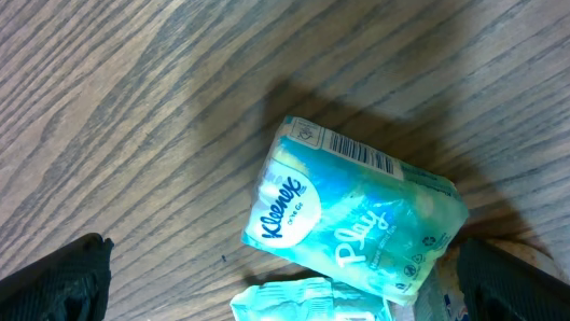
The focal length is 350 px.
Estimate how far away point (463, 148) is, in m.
0.140
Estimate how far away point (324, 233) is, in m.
0.132
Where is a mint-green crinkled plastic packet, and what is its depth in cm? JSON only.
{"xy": [356, 214], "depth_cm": 12.7}
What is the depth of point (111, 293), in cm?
20.8
